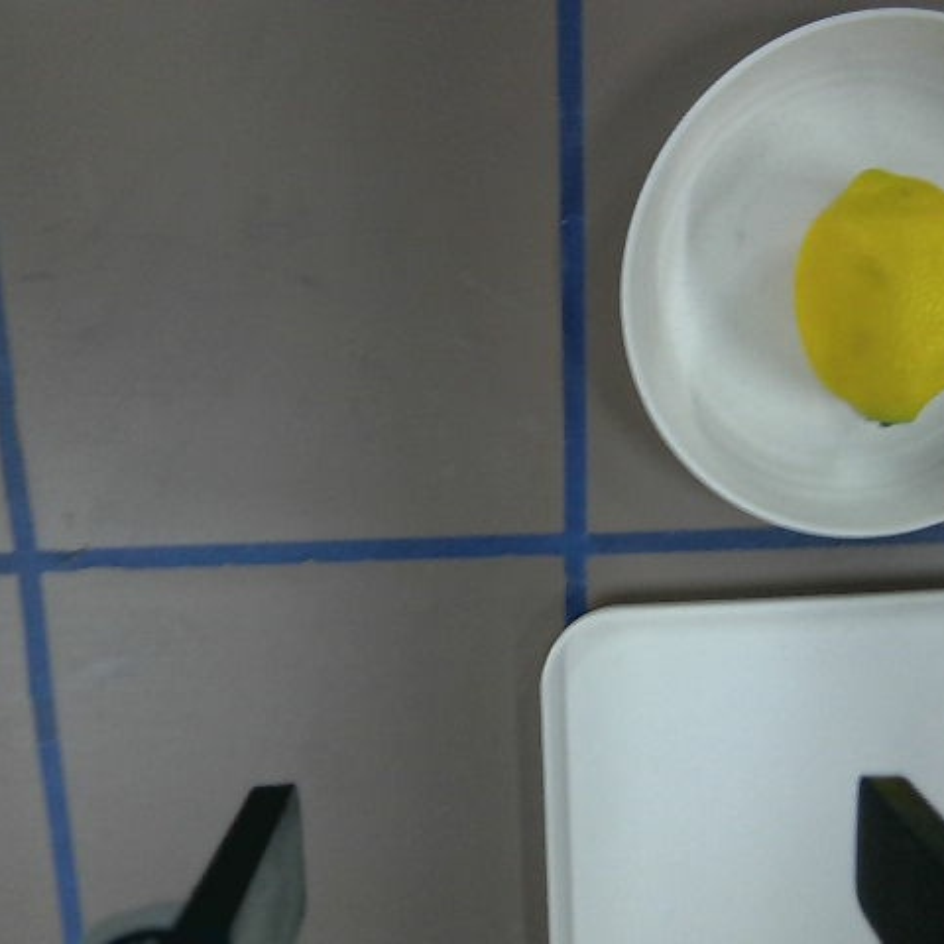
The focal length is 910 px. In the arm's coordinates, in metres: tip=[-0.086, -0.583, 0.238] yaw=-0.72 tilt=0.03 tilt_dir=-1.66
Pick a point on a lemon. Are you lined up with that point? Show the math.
Lemon: at (887, 274)
Where the gripper would land: (525, 531)
Error right in the picture: about 0.123 m
Error up in the picture: about 0.101 m
Picture right, in the arm's axes = (cos(yaw), sin(yaw)) = (cos(-0.72), sin(-0.72)) = (0.752, -0.659)
Picture up, in the arm's axes = (-sin(yaw), cos(yaw)) = (0.659, 0.752)
Move = error right * picture right + error up * picture up = 0.123 * (0.752, -0.659) + 0.101 * (0.659, 0.752) = (0.159, -0.005) m
Target = tip + move = (-0.086, -0.583) + (0.159, -0.005) = (0.073, -0.588) m
Distance to move = sqrt(0.159^2 + (-0.005)^2) = 0.159 m
Lined up (within 0.02 m)? 0.159 >= 0.02, so no
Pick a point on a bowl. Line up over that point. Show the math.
Bowl: at (919, 93)
Where the gripper would land: (525, 531)
Error right in the picture: about 0.157 m
Error up in the picture: about 0.175 m
Picture right, in the arm's axes = (cos(yaw), sin(yaw)) = (cos(-0.72), sin(-0.72)) = (0.752, -0.659)
Picture up, in the arm's axes = (-sin(yaw), cos(yaw)) = (0.659, 0.752)
Move = error right * picture right + error up * picture up = 0.157 * (0.752, -0.659) + 0.175 * (0.659, 0.752) = (0.233, 0.028) m
Target = tip + move = (-0.086, -0.583) + (0.233, 0.028) = (0.147, -0.555) m
Distance to move = sqrt(0.233^2 + 0.028^2) = 0.235 m
Lined up before moving (within 0.02 m)? 0.235 >= 0.02, so no
